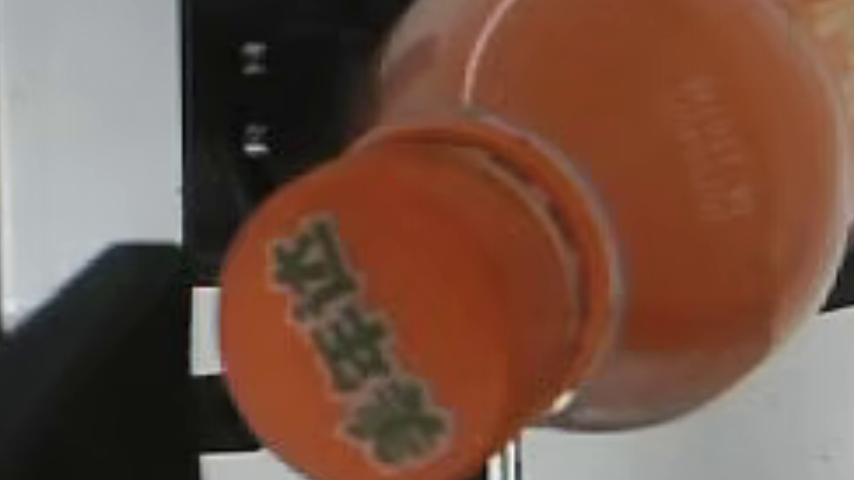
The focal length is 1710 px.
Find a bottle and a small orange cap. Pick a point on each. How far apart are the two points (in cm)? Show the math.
Bottle: at (624, 159), depth ≈ 16.9 cm
Small orange cap: at (404, 289), depth ≈ 14.0 cm
Gap across the image ≈ 2.0 cm
Depth gap = 16.9 - 14.0 = 2.9 cm
Distance = √(gap across the image² + depth gap²) = √(2.0² + 2.9²) = 3.5 cm
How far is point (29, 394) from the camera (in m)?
0.094
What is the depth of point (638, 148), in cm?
17.1
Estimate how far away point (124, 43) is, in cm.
19.9
